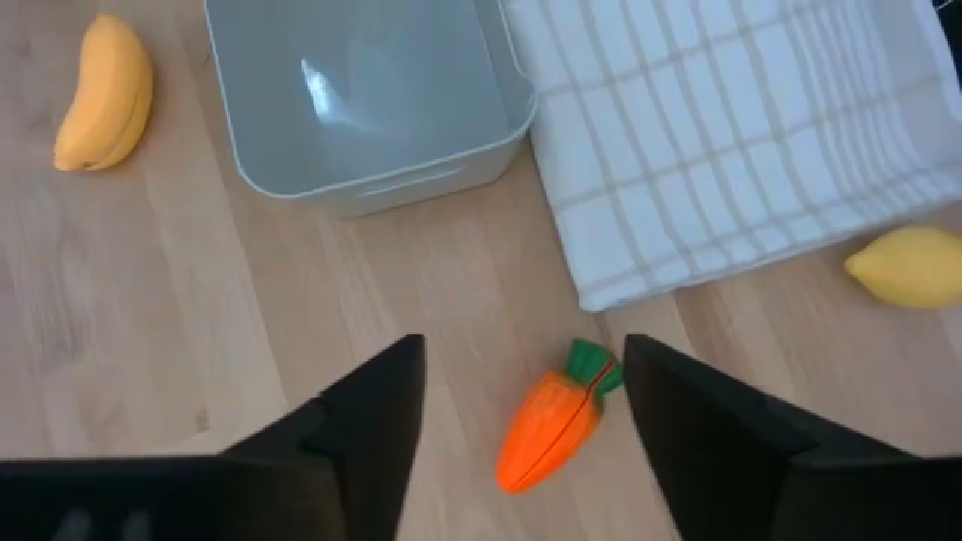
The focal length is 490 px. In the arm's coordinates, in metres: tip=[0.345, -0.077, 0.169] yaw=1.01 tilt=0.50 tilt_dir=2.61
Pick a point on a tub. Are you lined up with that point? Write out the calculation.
Tub: pixel (361, 90)
Spot straight below the gripper: (508, 352)
Gap right in the picture ≈ -0.089 m
Gap up in the picture ≈ 0.157 m
Picture right, in the arm's axes = (cos(yaw), sin(yaw)) = (cos(1.01), sin(1.01)) = (0.532, 0.847)
Picture up, in the arm's axes = (-sin(yaw), cos(yaw)) = (-0.847, 0.532)
Move = gap right × picture right + gap up × picture up = -0.089 × (0.532, 0.847) + 0.157 × (-0.847, 0.532) = (-0.180, 0.008) m
Target = tip + move = (0.345, -0.077) + (-0.180, 0.008) = (0.165, -0.069) m
Length of the move = √((-0.180)² + 0.008²) = 0.180 m
Lined up (within 0.02 m)? 0.180 ≥ 0.02, so no
